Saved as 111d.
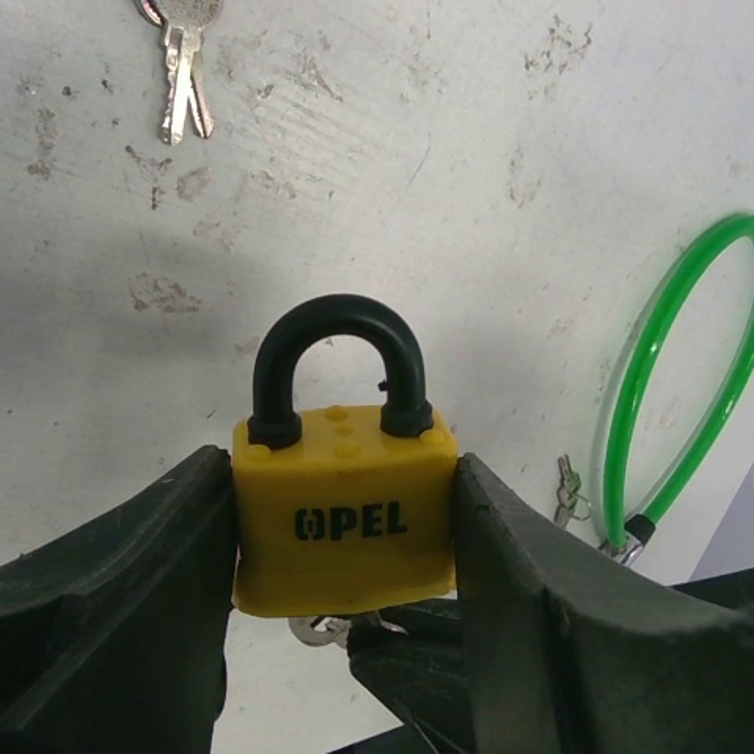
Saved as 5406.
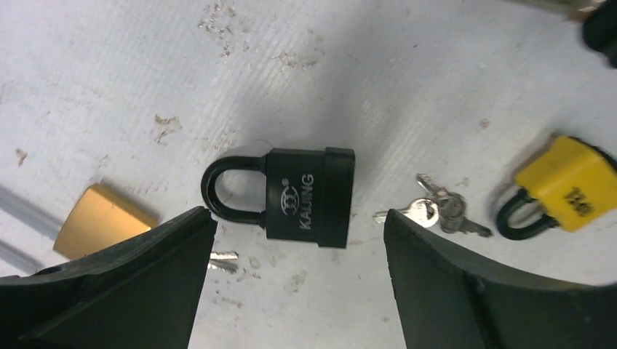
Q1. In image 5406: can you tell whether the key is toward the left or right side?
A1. Right.

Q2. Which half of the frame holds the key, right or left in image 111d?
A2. Left.

